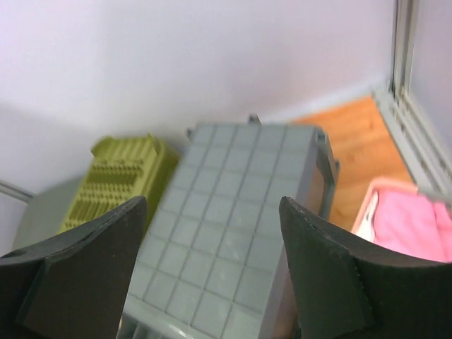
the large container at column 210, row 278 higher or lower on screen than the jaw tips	lower
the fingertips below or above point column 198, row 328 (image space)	above
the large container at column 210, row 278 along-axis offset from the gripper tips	6 cm
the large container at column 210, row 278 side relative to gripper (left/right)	left
